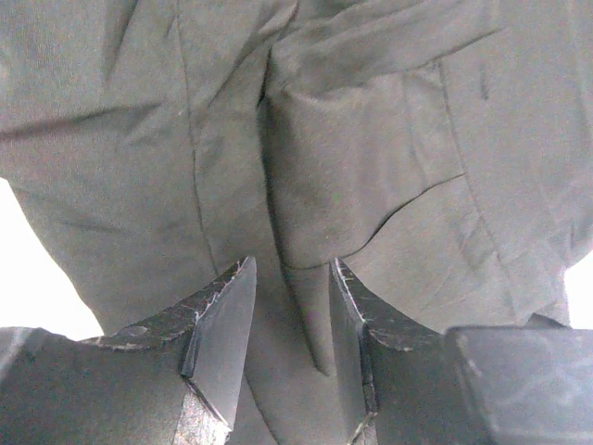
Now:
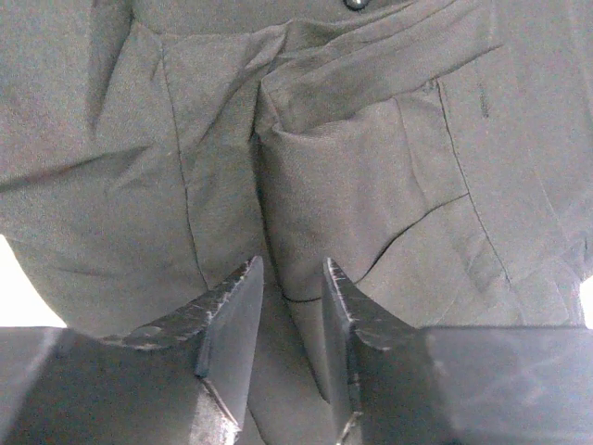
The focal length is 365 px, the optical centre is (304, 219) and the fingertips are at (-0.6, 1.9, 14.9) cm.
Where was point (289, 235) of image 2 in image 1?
[293, 200]
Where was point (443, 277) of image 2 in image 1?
[438, 254]
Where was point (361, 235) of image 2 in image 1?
[362, 206]
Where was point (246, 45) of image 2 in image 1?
[260, 8]
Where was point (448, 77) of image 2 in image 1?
[450, 57]
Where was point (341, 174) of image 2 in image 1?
[346, 142]
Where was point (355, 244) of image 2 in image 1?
[356, 213]
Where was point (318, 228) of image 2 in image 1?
[322, 194]
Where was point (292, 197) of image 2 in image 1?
[298, 160]
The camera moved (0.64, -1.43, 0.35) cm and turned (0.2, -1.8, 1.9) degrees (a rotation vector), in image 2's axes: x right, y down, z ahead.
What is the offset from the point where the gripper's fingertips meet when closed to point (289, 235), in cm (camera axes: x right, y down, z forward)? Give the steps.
Same point in image 1: (293, 200)
Lens distortion: small
Corrected for the turn = (293, 200) rotated by (-0.2, 1.8, -1.9) degrees = (304, 201)
Shift in y = 201 - 235 = -34 px
Pixels from centre = 201 - 219 = -18 px
Depth = (focal length * move down - pixels from centre * move ahead) / shift = (365 * (-1.43) - (-18) * 0.35) / (-34) = (-521.95 - (-6.3)) / (-34) = -515.65 / (-34) = 15.2 cm
Right of the camera = (x - centre x) * depth / focal length = (289 - 304) * 15.2 / 365 = -0.6 cm
Down from the camera = (y - centre y) * depth / focal length = (235 - 219) * 15.2 / 365 = 0.7 cm
Offset = (right, down, depth) - fingertips = (-0.6, 0.7, 15.2) - (-0.6, 1.9, 14.9) = (0.0, -1.2, 0.3) cm
Is that point where the fingertips would close? maybe
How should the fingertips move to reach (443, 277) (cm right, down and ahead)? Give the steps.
Same point in image 1: (438, 254)
Lens distortion: small
Corrected for the turn = (438, 254) rotated by (-0.2, 1.8, -1.9) degrees = (452, 251)
Shift in y = 251 - 277 = -26 px
Pixels from centre = 251 - 219 = 32 px
Depth = (focal length * move down - pixels from centre * move ahead) / shift = (365 * (-1.43) - 32 * 0.35) / (-26) = (-521.95 - 11.2) / (-26) = -533.15 / (-26) = 20.5 cm
Right of the camera = (x - centre x) * depth / focal length = (443 - 304) * 20.5 / 365 = 7.8 cm
Down from the camera = (y - centre y) * depth / focal length = (277 - 219) * 20.5 / 365 = 3.3 cm
Offset = (right, down, depth) - fingertips = (7.8, 3.3, 20.5) - (-0.6, 1.9, 14.9) = (8.4, 1.4, 5.6) cm
Is that point where the fingertips would close? no
